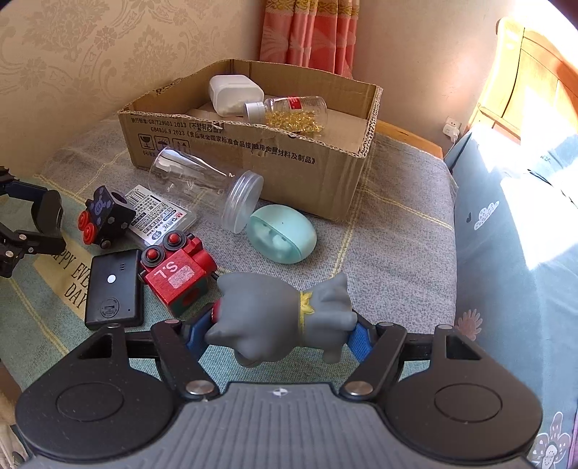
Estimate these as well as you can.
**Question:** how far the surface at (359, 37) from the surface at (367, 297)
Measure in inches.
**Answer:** roughly 52.6 inches

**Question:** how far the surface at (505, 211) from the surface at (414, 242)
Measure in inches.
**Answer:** roughly 23.6 inches

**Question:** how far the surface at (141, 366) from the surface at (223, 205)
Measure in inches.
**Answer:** roughly 5.1 inches

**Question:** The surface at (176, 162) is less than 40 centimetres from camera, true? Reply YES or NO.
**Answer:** YES

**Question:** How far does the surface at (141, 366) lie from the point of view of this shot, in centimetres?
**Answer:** About 14.7 centimetres.

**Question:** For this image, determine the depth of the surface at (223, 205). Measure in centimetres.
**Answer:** About 20.0 centimetres.

